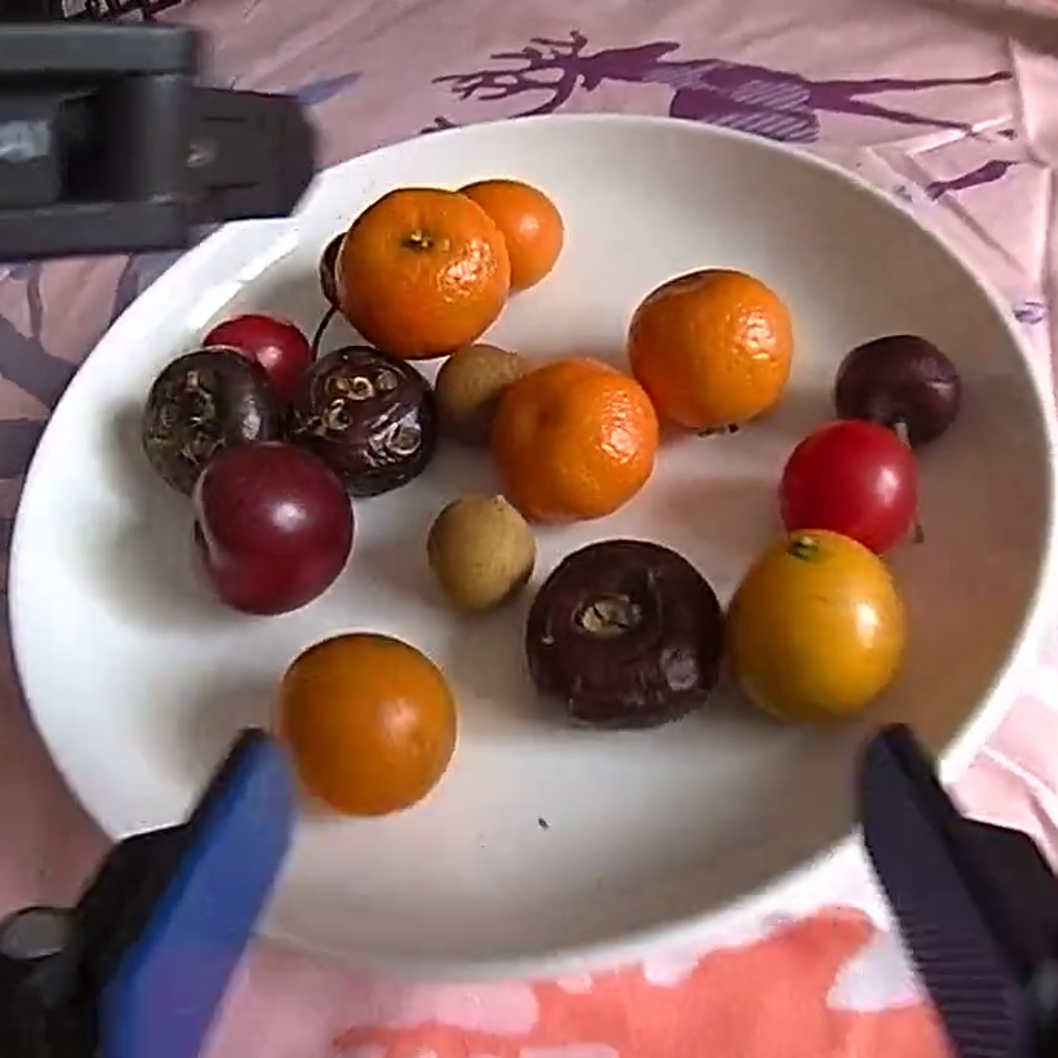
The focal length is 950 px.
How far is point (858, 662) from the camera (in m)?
0.166
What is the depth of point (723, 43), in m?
0.384
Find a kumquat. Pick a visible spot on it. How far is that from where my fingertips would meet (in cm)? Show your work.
Where the fingertips would meet: at (589, 758), depth ≈ 12.9 cm
Kumquat: at (368, 725), depth ≈ 16.7 cm
Forward = object depth - fingertip depth = 16.7 - 12.9 = 3.8 cm
Right of the fingertips ≈ -4.0 cm
Down from the fingertips ≈ 0.5 cm
Total distance = √(forward² + right² + down²) = √(3.8² + (-4.0)² + 0.5²) = 5.5 cm
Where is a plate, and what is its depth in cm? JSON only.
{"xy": [672, 878], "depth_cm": 15.9}
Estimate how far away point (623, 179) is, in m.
0.286
